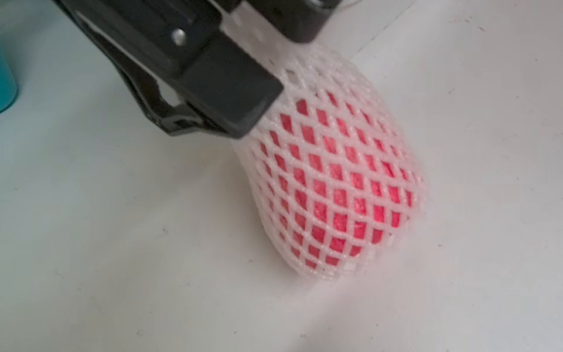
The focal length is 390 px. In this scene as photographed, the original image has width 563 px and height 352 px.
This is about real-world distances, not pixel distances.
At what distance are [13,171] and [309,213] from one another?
0.20 m

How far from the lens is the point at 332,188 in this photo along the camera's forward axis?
0.16 metres

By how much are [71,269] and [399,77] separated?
0.24 metres

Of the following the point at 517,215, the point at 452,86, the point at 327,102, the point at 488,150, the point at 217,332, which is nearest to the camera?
the point at 327,102

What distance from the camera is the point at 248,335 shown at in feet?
0.64

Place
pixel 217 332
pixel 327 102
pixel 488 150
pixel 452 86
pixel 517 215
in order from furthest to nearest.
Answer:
pixel 452 86 > pixel 488 150 > pixel 517 215 > pixel 217 332 > pixel 327 102

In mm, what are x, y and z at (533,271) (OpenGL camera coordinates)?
(138, -49, -202)

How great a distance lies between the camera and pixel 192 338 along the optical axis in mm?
197

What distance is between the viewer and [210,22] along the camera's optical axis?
0.11 meters

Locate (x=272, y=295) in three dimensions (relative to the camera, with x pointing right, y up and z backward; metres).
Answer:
(-0.004, -0.059, -0.205)

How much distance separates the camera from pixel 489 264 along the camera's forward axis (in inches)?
8.11

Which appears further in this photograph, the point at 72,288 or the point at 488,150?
the point at 488,150

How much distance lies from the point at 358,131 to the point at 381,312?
9.3 cm

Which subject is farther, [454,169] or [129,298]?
[454,169]

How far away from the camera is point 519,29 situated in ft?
0.98

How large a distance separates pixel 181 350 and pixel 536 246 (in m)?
0.20

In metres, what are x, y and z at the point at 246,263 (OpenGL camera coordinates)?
(-0.018, -0.045, -0.216)

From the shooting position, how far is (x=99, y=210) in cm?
23.8

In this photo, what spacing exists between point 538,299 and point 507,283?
0.02m

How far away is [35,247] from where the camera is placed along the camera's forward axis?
0.23m

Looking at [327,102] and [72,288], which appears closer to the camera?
[327,102]

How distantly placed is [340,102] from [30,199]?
196 mm

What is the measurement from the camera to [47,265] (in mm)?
222
